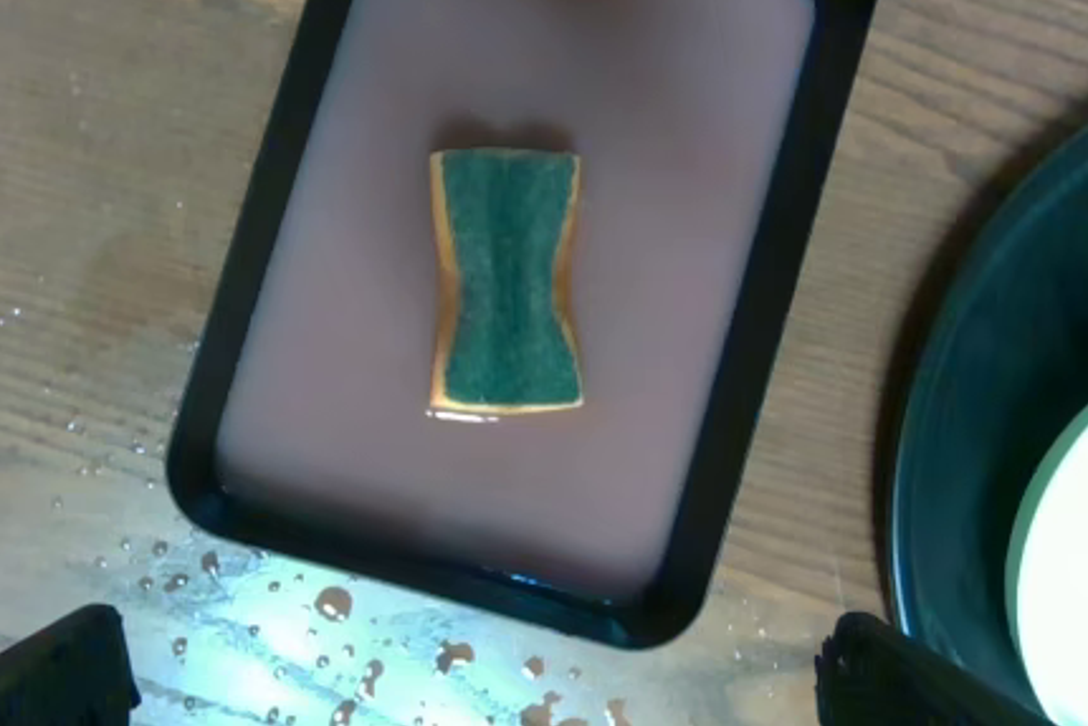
Edge to edge, how wide is the green sponge? Use m. Probably around 0.045 meters.
Give me the depth of the green sponge. Use m. It's roughly 0.287 meters from the lens.
What's the end-to-end length of the green sponge? Use m. It's about 0.092 meters long.
